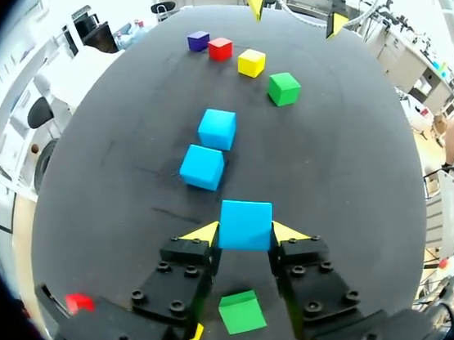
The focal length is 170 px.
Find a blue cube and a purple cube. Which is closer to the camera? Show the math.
Blue cube: at (245, 225), depth ≈ 9.8 cm
Purple cube: at (198, 41), depth ≈ 25.2 cm
Depths: 9.8 < 25.2
Closer: blue cube
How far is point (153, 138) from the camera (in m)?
0.189
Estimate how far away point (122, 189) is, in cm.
16.0
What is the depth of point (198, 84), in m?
0.230
